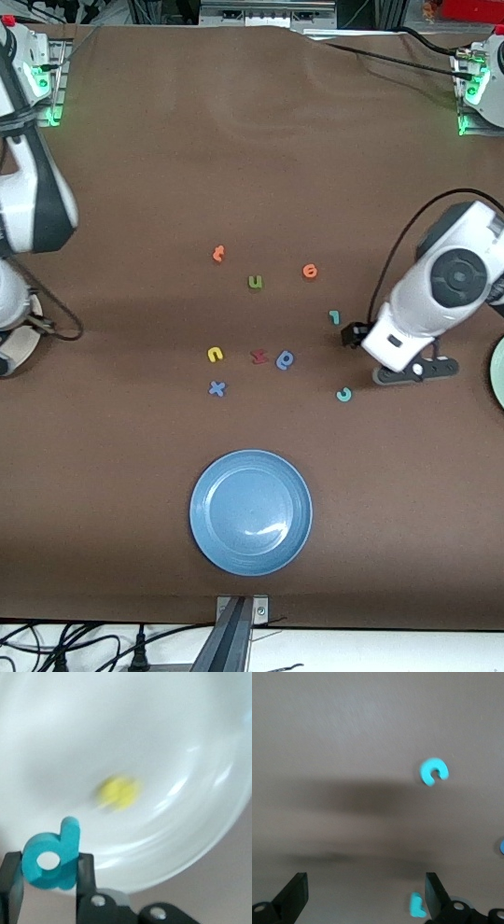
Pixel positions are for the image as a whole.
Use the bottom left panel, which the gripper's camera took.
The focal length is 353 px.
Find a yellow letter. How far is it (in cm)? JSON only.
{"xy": [119, 791], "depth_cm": 24.4}
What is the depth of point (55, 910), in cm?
25.9
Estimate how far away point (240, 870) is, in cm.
30.6
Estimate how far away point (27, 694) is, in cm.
20.8
